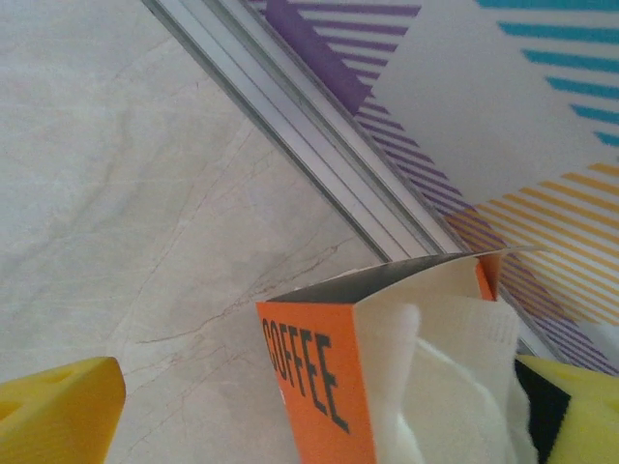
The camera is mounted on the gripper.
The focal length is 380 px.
Prompt: Estimate depth: the point at (15, 413). (in inches)
Response: 2.6

Prompt: Tell which is farther away: the point at (84, 395) or the point at (499, 119).
Response: point at (499, 119)

Prompt: Need depth of the point at (346, 224) from the camera. (in inches)
Response: 7.7

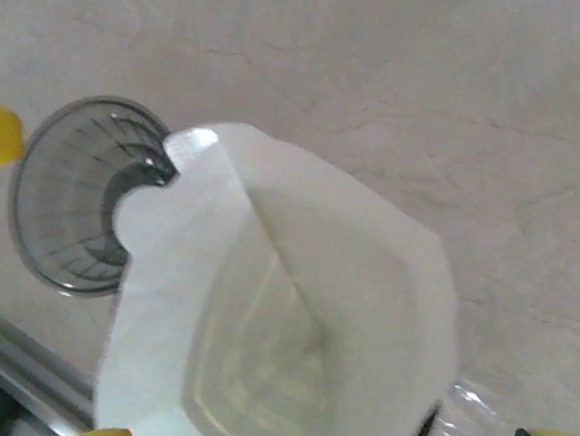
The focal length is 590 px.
Prompt: Estimate depth: the point at (336, 20). (in inches)
Response: 14.5

Prompt: Tell which is farther away: the point at (501, 33) or the point at (119, 320).
Response: point at (501, 33)

Prompt: Need depth of the point at (253, 380) from the camera. (in inches)
Response: 7.4

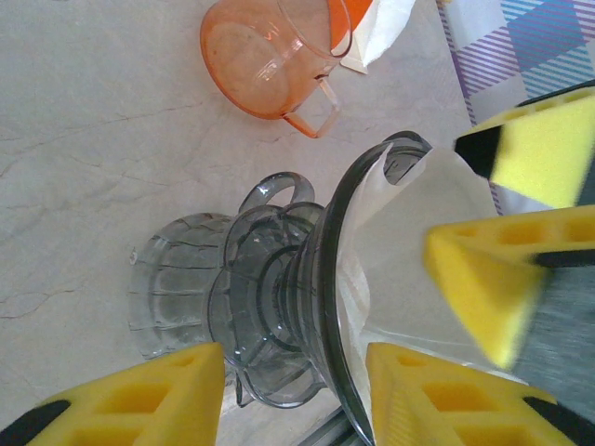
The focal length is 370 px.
Prompt: Estimate depth: the dripper located at (270, 296). (in inches)
Response: 6.4

Prompt: Tell which is farther away: the point at (74, 267) or the point at (132, 48).
Response: point at (132, 48)

Prompt: Need depth of the point at (357, 348) from the camera. (in inches)
Response: 3.8

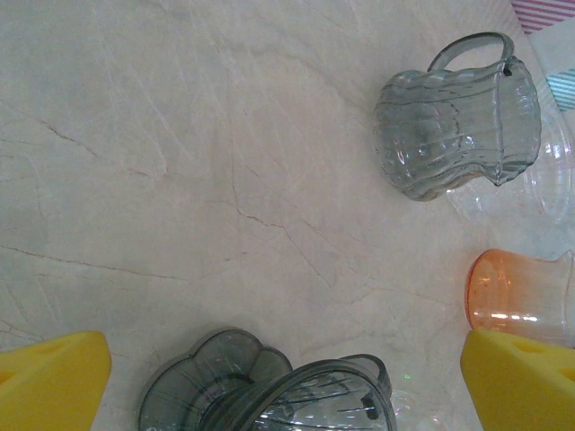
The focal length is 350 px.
Prompt: Estimate depth: the point at (446, 136). (in inches)
Response: 9.7

Prompt: Tell which is farther away: the grey dripper located at (269, 395) or the point at (229, 303).
Response: point at (229, 303)

Prompt: Need depth of the point at (331, 175) from the camera. (in inches)
Response: 10.2

